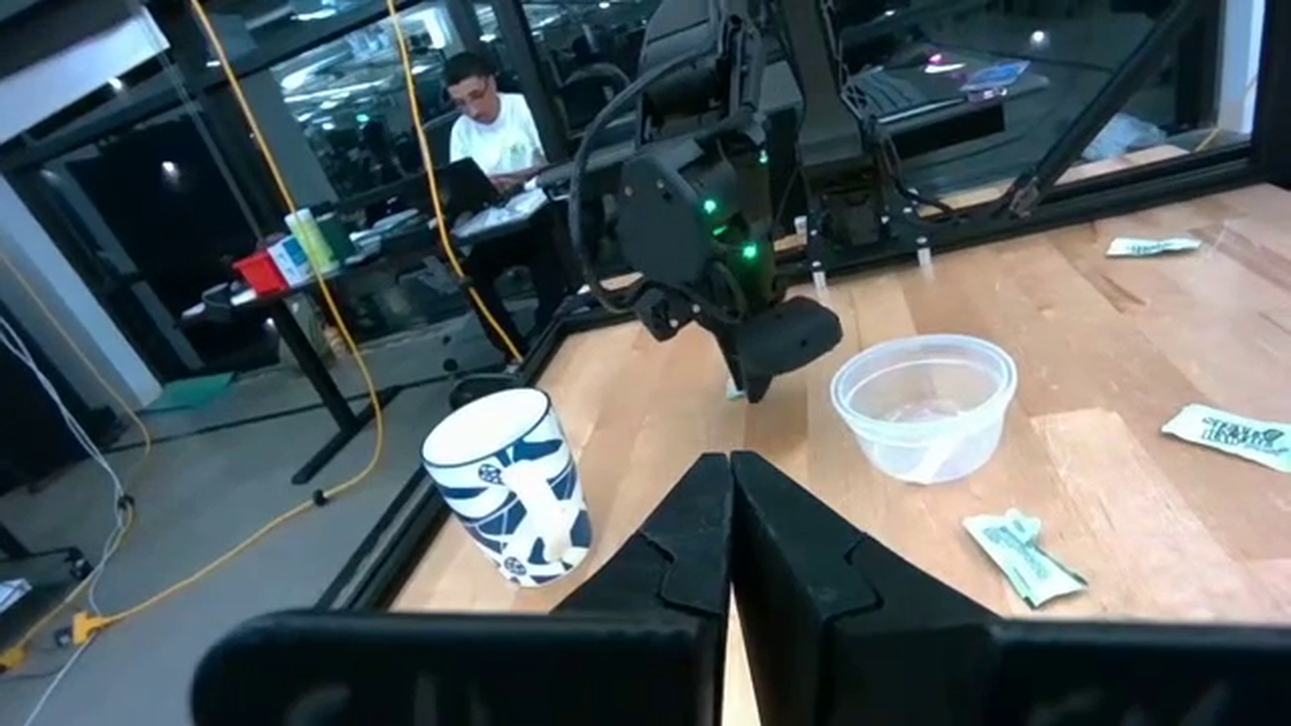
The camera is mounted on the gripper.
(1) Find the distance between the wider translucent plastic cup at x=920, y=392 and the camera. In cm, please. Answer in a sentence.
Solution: The wider translucent plastic cup at x=920, y=392 has a depth from the camera of 43.8 cm.
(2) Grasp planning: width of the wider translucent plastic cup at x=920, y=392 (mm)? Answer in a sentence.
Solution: The physical width of the wider translucent plastic cup at x=920, y=392 comes out to 90 mm.
